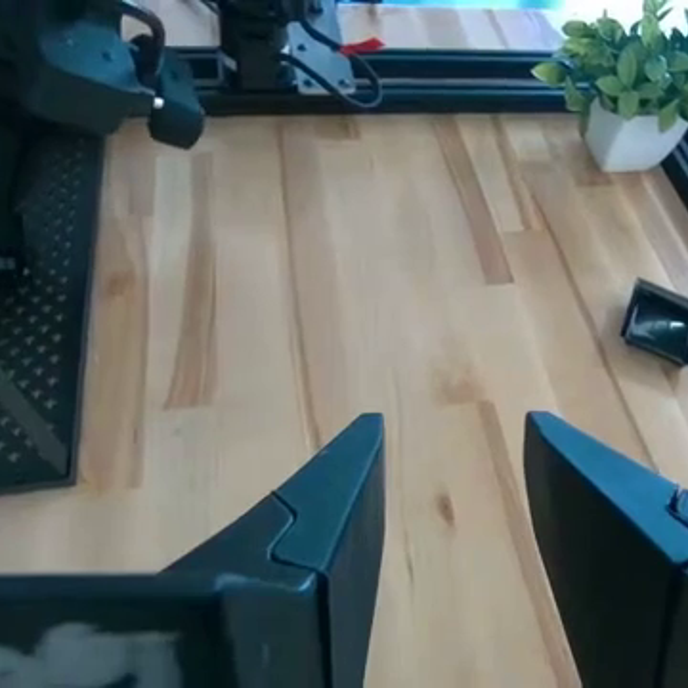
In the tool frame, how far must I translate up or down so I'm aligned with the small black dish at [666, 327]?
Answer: 9.7 cm down
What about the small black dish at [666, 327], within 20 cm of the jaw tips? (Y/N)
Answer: N
